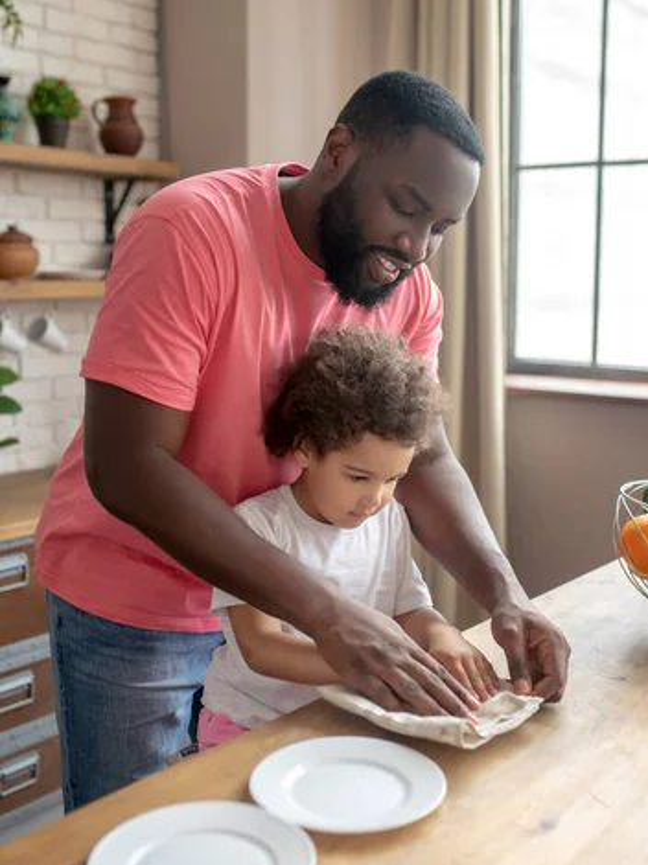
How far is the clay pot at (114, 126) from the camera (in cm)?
295.7
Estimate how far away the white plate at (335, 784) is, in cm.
96.1
